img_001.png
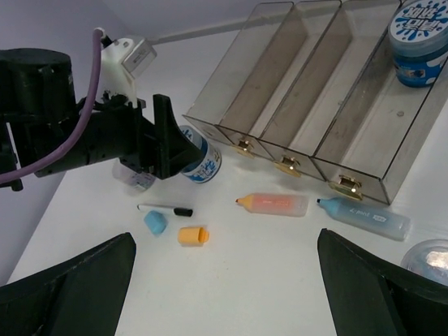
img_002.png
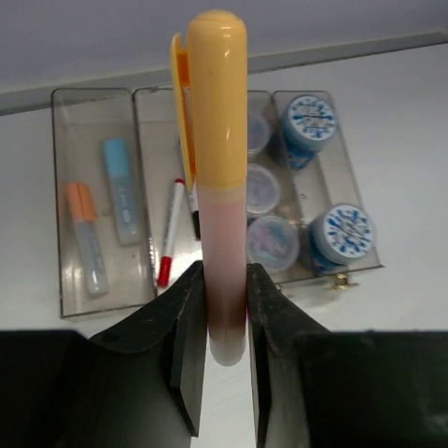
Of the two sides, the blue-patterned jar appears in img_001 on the right.
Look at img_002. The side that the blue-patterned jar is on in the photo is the right.
